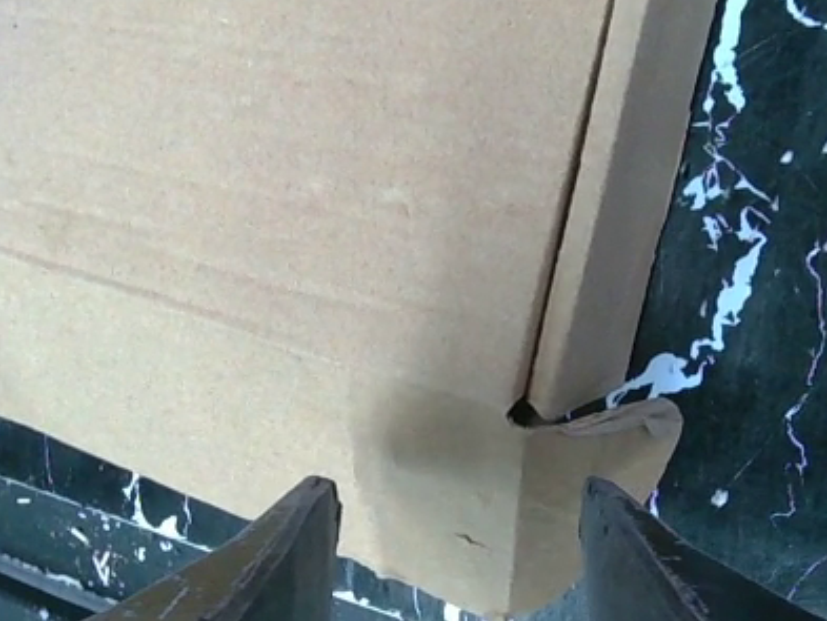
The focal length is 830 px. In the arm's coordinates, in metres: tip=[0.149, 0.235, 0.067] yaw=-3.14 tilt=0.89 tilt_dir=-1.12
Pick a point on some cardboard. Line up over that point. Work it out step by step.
Cardboard: pixel (291, 173)
Where the gripper would land: (469, 502)
Offset right in the picture ≈ -0.035 m
Offset up in the picture ≈ 0.061 m
Picture right, in the arm's axes = (cos(yaw), sin(yaw)) = (cos(-3.14), sin(-3.14)) = (-1.000, -0.002)
Picture up, in the arm's axes = (-sin(yaw), cos(yaw)) = (0.002, -1.000)
Move = offset right × picture right + offset up × picture up = -0.035 × (-1.000, -0.002) + 0.061 × (0.002, -1.000) = (0.035, -0.061) m
Goal = tip + move = (0.149, 0.235) + (0.035, -0.061) = (0.184, 0.174) m
Distance to move = √(0.035² + (-0.061)²) = 0.070 m
Already lined up (within 0.02 m)? 0.070 ≥ 0.02, so no
